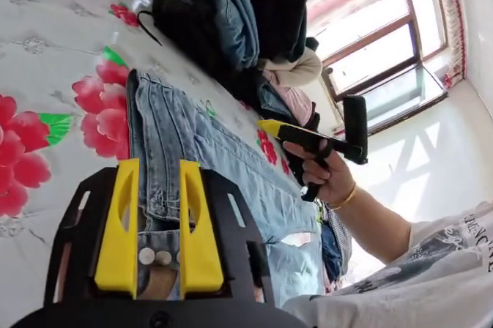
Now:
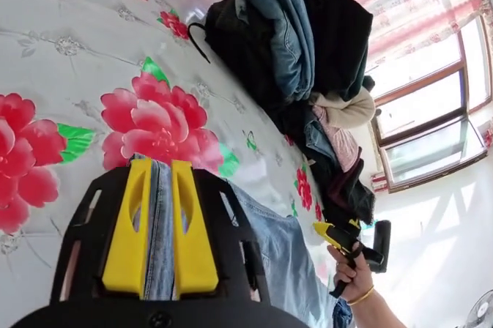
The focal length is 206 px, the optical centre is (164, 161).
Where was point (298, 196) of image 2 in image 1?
[262, 153]
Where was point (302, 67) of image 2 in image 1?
[246, 38]
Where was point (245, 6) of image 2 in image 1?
out of view
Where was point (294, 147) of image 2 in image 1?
[251, 110]
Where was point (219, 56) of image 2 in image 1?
[169, 37]
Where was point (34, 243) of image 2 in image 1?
[36, 222]
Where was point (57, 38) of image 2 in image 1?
[23, 39]
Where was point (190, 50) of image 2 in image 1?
[142, 36]
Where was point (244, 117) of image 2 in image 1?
[199, 89]
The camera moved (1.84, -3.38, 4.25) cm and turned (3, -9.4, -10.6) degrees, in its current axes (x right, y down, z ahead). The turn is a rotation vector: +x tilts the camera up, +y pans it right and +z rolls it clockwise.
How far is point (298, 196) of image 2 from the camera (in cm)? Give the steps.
Match in image 1: (262, 153)
Lens distortion: too large to triangulate
Estimated depth: about 67.3 cm
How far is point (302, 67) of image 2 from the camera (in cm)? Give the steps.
Match in image 1: (246, 38)
Lens distortion: too large to triangulate
Estimated depth: about 52.3 cm
